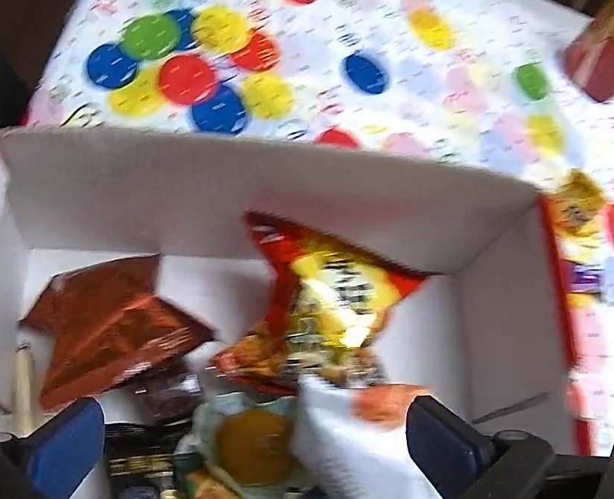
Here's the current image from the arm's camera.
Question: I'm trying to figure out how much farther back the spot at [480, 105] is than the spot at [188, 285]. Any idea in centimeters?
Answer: 13.6 cm

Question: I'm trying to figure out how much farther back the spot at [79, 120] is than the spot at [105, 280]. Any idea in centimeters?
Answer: 10.4 cm

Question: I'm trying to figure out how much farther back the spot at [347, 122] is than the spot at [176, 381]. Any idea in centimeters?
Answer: 13.7 cm

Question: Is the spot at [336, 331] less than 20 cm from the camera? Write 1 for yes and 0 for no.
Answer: 0

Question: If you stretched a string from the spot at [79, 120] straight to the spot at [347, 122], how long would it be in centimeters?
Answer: 19.0 cm

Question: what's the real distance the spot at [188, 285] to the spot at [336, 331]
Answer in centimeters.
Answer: 10.1 cm

